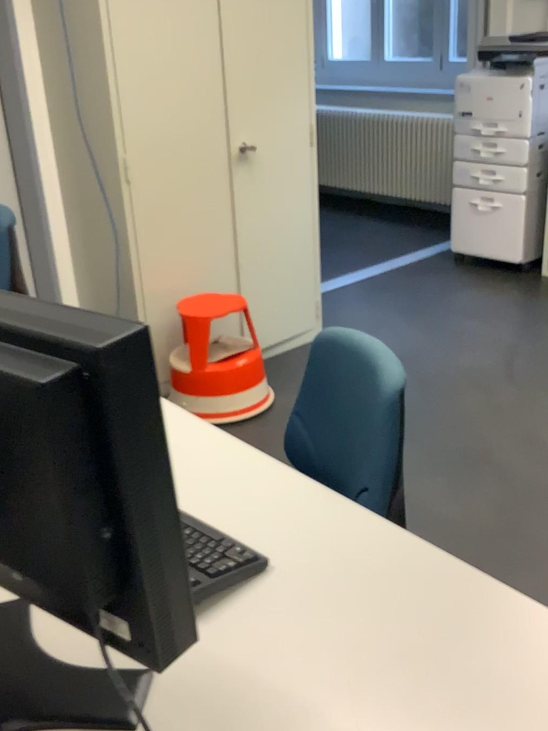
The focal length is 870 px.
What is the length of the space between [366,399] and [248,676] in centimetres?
68

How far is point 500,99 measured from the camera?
473cm

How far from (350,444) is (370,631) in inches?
24.2

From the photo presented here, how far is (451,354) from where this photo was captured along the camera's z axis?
3.86m

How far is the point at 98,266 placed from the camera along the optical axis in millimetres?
3626

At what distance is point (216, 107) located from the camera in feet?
11.3

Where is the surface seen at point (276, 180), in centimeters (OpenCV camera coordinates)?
(1, -80, 379)

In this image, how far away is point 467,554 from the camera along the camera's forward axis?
250 centimetres

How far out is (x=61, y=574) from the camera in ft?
2.73

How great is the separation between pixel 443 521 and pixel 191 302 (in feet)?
4.36

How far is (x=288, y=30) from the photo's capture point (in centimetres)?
362

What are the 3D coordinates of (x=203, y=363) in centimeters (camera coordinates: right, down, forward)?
(-27, -1, 342)

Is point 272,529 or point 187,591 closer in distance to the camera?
point 187,591

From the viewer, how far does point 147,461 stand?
31.7 inches

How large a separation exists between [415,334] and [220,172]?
1217mm

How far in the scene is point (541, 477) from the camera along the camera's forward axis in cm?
287

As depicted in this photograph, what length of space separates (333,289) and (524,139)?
130cm

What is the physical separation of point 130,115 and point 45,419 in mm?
2707

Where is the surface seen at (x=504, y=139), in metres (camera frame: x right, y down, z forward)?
(1.24, -1.21, 4.73)
